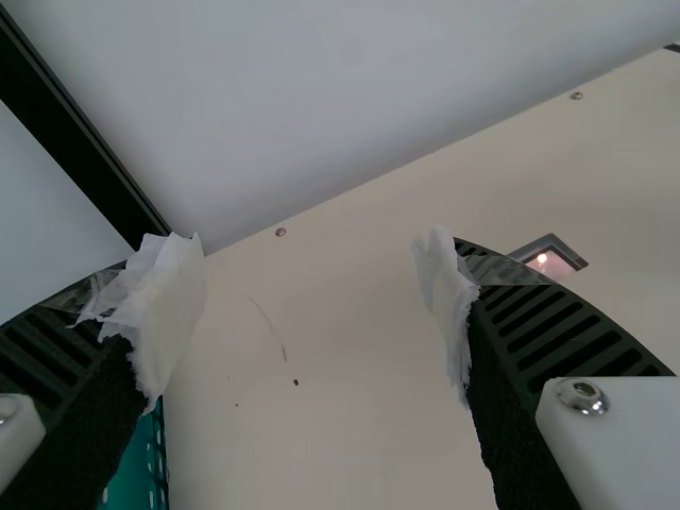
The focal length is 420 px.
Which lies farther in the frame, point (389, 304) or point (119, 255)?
point (119, 255)

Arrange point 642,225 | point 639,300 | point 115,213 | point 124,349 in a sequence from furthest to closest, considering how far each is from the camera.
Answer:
point 115,213 → point 642,225 → point 639,300 → point 124,349

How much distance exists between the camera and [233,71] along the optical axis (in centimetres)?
46.8

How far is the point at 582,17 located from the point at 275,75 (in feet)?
1.442

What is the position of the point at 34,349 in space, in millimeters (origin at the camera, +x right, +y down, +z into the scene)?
(-62, 21, 83)

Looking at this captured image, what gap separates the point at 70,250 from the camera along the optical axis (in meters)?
0.528

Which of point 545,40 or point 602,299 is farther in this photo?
point 545,40

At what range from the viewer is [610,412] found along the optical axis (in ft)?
0.205

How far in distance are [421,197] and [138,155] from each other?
34.1cm

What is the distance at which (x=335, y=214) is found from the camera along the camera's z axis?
528 millimetres

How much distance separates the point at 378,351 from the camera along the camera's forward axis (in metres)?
0.387

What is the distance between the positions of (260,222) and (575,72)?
0.523 meters

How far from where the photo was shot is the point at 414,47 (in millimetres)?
522

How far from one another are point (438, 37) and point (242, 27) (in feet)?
0.805

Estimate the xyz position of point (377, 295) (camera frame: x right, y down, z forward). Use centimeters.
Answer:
(3.9, 4.9, 42.9)

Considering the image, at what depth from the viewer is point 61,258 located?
1.739 feet

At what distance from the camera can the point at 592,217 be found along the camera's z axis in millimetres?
432
